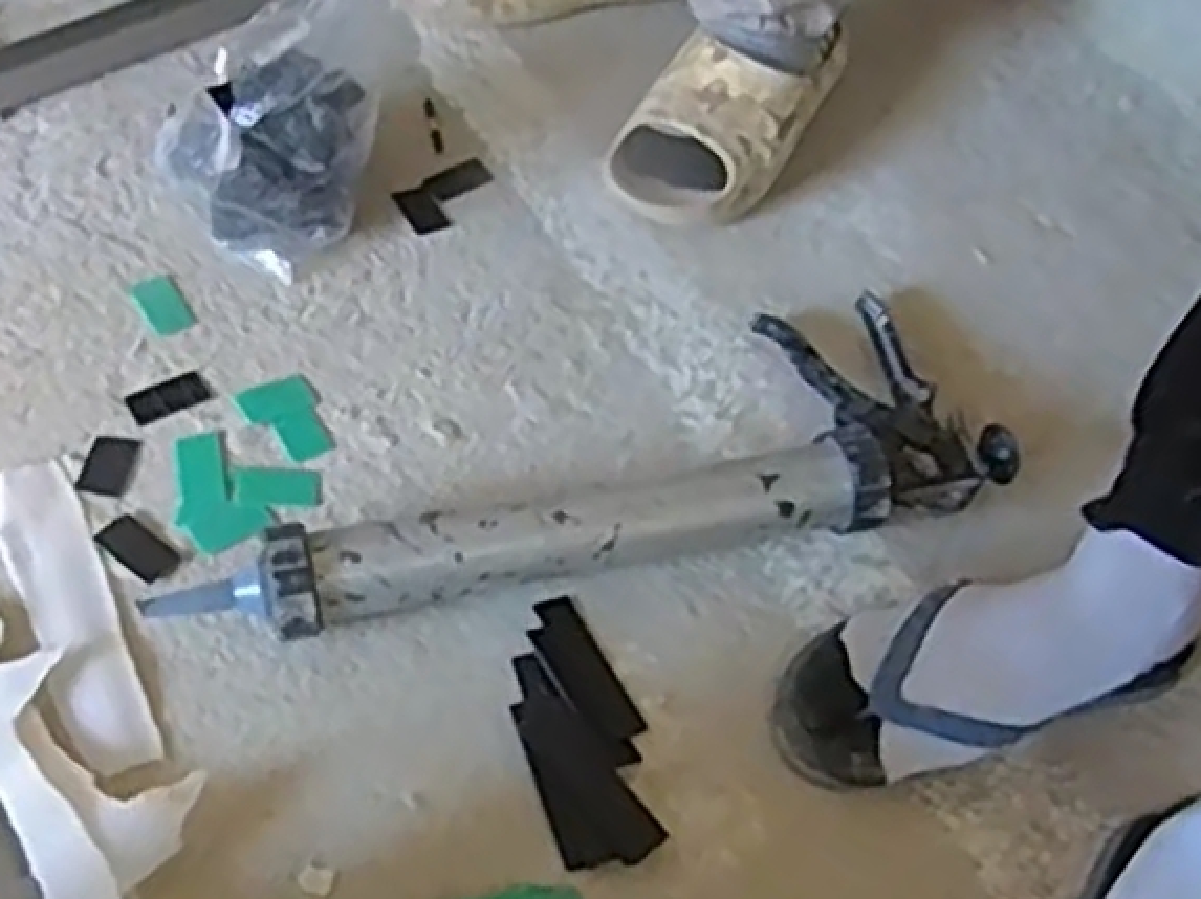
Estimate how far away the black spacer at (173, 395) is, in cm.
93.4
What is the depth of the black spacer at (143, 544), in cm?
86.2
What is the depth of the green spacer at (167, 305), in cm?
97.8
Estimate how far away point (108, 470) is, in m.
0.896
